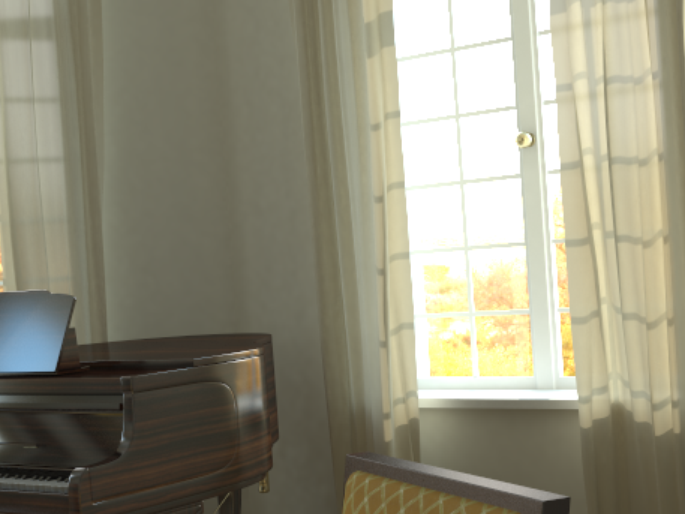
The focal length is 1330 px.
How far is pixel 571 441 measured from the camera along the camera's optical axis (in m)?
5.29

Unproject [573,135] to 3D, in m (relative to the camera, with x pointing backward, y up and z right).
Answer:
(-5.06, 0.45, 0.86)

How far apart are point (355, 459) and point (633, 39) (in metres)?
2.86

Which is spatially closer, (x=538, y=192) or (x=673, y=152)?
(x=673, y=152)

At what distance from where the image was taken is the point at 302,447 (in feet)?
19.9

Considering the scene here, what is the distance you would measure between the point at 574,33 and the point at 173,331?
233 cm

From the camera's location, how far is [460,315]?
5924 mm

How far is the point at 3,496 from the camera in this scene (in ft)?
13.2

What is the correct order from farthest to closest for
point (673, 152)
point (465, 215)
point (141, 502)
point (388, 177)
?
point (465, 215), point (388, 177), point (673, 152), point (141, 502)

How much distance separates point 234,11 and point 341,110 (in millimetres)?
867

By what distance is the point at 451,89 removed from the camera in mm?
5920

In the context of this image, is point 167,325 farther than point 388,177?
Yes

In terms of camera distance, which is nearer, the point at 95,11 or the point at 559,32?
the point at 559,32

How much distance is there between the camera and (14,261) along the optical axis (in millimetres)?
5847

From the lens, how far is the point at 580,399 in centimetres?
506

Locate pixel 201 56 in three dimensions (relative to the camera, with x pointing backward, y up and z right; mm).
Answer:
(-6266, 942, -664)

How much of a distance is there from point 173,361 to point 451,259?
2019 mm

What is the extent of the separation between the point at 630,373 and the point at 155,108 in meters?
2.57

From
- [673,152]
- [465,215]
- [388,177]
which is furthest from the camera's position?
[465,215]

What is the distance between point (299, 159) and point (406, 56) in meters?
0.67

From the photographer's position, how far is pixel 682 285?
192 inches

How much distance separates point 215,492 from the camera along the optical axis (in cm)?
428

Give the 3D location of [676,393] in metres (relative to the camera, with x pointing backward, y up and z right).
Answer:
(-4.83, -0.49, 1.19)
